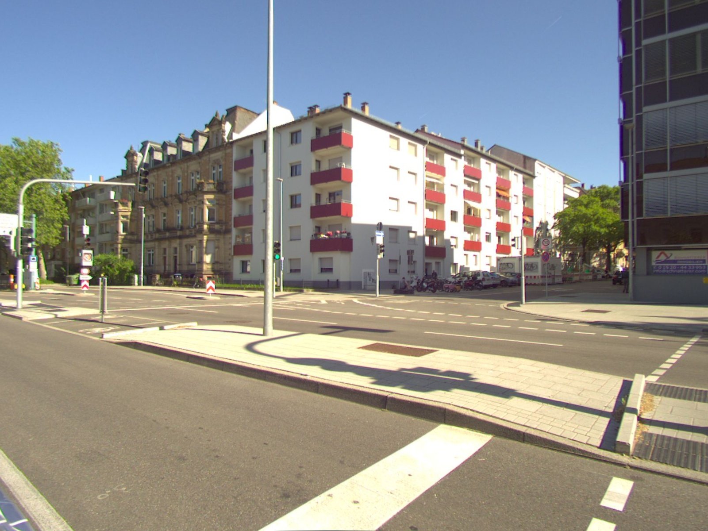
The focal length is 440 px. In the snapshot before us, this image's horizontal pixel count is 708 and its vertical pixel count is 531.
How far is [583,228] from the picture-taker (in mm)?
60731

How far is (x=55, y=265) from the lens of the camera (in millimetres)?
70648

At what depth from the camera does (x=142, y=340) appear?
9.31 metres

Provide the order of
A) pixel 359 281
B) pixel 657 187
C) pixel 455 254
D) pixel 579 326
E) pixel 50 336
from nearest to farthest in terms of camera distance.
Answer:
pixel 50 336 → pixel 579 326 → pixel 657 187 → pixel 359 281 → pixel 455 254

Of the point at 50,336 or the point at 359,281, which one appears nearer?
the point at 50,336

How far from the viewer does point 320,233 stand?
37921mm

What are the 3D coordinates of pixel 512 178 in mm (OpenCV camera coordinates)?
(20728, -11069, 59102)

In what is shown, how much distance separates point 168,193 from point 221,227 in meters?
12.6

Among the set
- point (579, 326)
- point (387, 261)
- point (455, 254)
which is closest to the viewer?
point (579, 326)

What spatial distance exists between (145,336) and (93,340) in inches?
59.2

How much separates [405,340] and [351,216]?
26312 mm

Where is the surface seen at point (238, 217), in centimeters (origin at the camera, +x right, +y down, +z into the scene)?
(-1157, -463, 4366)

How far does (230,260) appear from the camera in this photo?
143 feet

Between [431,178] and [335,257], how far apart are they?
15.9m

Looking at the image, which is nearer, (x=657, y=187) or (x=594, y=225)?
(x=657, y=187)

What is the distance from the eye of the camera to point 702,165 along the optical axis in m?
21.3

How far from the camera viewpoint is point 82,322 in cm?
1348

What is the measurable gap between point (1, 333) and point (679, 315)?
22.1 metres

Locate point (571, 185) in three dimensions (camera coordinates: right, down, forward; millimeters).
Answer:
(38365, -13759, 79936)

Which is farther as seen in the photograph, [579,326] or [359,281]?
[359,281]

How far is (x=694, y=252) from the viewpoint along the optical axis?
22.1 m

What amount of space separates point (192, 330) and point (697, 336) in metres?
12.7

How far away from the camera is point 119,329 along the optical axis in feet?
37.8
